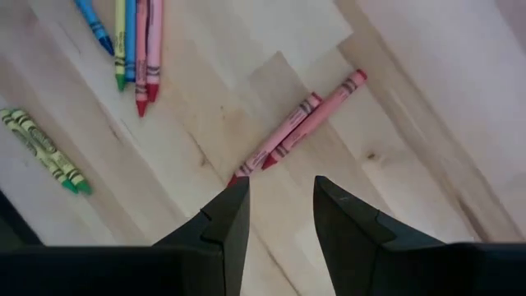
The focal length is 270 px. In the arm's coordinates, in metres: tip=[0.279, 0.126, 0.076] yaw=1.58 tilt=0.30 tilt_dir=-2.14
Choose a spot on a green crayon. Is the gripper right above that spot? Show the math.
Green crayon: pixel (55, 169)
Where the gripper would land: (305, 151)
Error right in the image ≈ -0.203 m
Error up in the image ≈ -0.023 m
Image right, in the arm's axes = (cos(yaw), sin(yaw)) = (cos(1.58), sin(1.58)) = (-0.009, 1.000)
Image up, in the arm's axes = (-sin(yaw), cos(yaw)) = (-1.000, -0.009)
Move = error right × image right + error up × image up = -0.203 × (-0.009, 1.000) + (-0.023) × (-1.000, -0.009) = (0.025, -0.203) m
Target = tip + move = (0.279, 0.126) + (0.025, -0.203) = (0.304, -0.077) m
Length of the move = √(0.025² + (-0.203)²) = 0.205 m
Lined up (within 0.02 m)? 0.205 ≥ 0.02, so no
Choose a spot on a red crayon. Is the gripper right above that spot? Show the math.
Red crayon: pixel (357, 79)
Where the gripper would land: (305, 151)
Error right in the image ≈ 0.030 m
Error up in the image ≈ 0.048 m
Image right, in the arm's axes = (cos(yaw), sin(yaw)) = (cos(1.58), sin(1.58)) = (-0.009, 1.000)
Image up, in the arm's axes = (-sin(yaw), cos(yaw)) = (-1.000, -0.009)
Move = error right × image right + error up × image up = 0.030 × (-0.009, 1.000) + 0.048 × (-1.000, -0.009) = (-0.048, 0.030) m
Target = tip + move = (0.279, 0.126) + (-0.048, 0.030) = (0.231, 0.156) m
Length of the move = √((-0.048)² + 0.030²) = 0.057 m
Lined up (within 0.02 m)? 0.057 ≥ 0.02, so no
